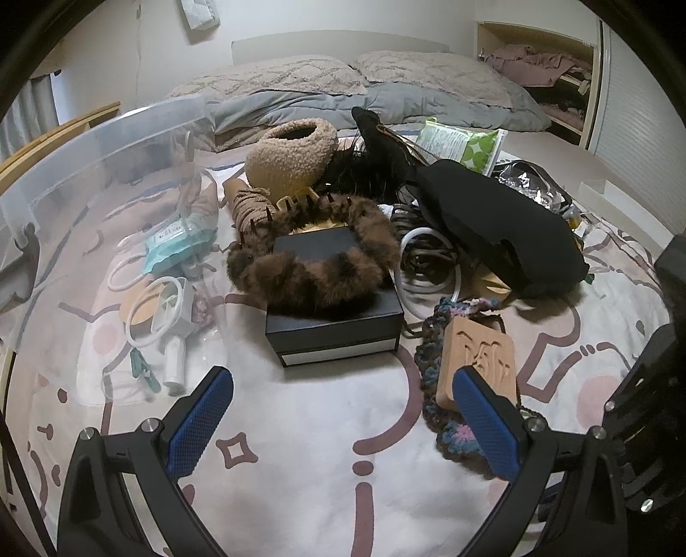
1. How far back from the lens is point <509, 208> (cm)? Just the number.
21.6
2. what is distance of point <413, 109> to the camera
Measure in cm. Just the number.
70.9
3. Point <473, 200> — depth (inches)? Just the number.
8.6
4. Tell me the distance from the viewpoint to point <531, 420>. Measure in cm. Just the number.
6.2
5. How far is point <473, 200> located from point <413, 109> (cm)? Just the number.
73.9
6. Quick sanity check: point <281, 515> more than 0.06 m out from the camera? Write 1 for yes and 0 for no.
1
